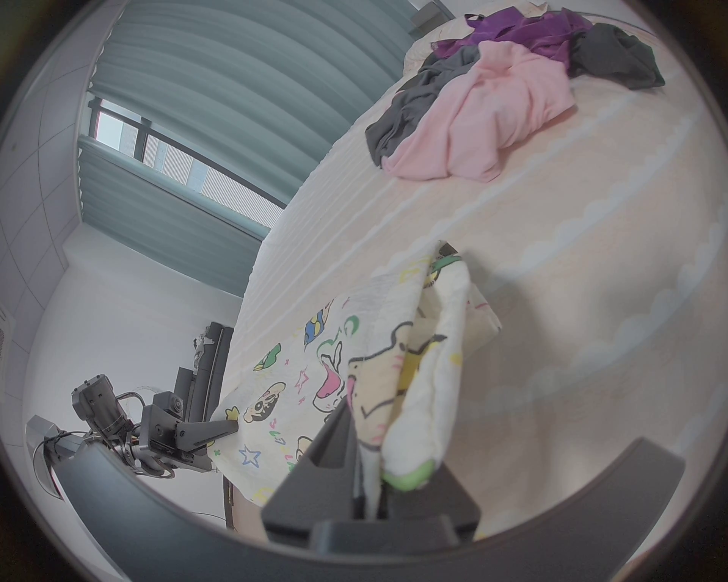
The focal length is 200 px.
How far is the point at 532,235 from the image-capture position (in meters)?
0.112

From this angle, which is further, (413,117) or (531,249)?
(413,117)

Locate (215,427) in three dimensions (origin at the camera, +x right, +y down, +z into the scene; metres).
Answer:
(-0.140, 0.128, 0.135)

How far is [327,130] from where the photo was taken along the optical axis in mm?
1115

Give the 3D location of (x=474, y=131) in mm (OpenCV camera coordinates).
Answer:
(102, -147, 134)

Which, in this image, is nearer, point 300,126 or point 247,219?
point 300,126

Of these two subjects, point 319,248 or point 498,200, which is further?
point 319,248

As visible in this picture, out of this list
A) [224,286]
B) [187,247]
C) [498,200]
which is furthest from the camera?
[224,286]

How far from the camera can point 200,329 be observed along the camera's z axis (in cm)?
208.2

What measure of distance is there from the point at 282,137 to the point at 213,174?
0.736 meters

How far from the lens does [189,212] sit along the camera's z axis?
138.9 cm

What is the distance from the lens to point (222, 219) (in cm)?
152.1

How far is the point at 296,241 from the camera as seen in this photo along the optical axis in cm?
58.1

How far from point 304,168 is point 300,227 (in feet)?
3.450

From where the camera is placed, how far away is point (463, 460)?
91 millimetres

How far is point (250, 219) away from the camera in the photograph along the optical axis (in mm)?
1667

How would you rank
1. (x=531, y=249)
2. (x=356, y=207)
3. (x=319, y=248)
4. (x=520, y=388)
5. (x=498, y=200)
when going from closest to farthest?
(x=520, y=388), (x=531, y=249), (x=498, y=200), (x=356, y=207), (x=319, y=248)

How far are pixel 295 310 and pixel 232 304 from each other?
8.360 feet

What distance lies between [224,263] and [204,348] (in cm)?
101.1

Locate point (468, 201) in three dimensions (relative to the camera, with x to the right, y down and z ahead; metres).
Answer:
(0.101, -0.087, 0.165)

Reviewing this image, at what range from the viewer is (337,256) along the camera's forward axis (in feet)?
1.050

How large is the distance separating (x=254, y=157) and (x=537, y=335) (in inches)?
70.06

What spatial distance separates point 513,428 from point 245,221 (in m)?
2.087
